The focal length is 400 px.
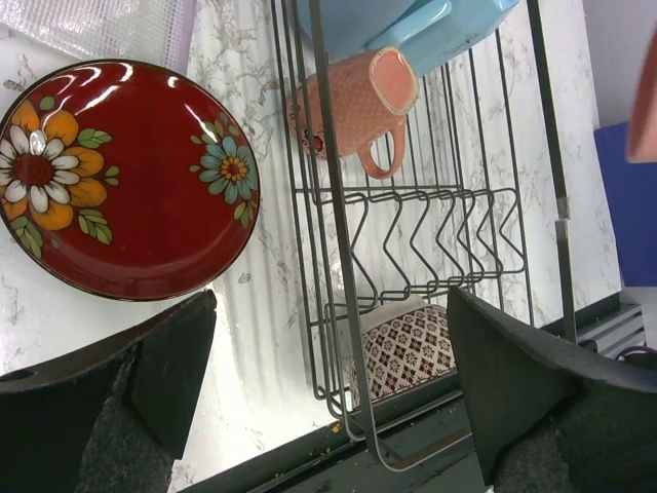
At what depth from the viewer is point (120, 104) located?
0.263 meters

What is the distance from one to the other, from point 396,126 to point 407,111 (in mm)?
15

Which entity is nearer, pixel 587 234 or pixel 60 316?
pixel 60 316

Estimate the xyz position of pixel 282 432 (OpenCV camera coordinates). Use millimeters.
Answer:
(-42, 150, 326)

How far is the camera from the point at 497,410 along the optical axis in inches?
4.02

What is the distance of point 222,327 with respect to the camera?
0.304 meters

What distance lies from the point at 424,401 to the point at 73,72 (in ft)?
1.347

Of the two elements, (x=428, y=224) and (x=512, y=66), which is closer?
(x=428, y=224)

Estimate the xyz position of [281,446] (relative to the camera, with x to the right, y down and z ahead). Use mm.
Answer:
(-43, 162, 327)

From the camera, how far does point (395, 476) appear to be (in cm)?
38.3

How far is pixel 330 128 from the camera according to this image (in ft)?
0.768

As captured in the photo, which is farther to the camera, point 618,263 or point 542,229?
point 618,263

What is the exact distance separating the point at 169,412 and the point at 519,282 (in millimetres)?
508

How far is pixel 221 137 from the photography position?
0.300 m

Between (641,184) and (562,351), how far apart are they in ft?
2.394

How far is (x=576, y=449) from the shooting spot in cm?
6.9

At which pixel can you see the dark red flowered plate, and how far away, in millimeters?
(123, 180), 266 millimeters

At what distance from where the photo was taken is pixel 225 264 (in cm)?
29.0
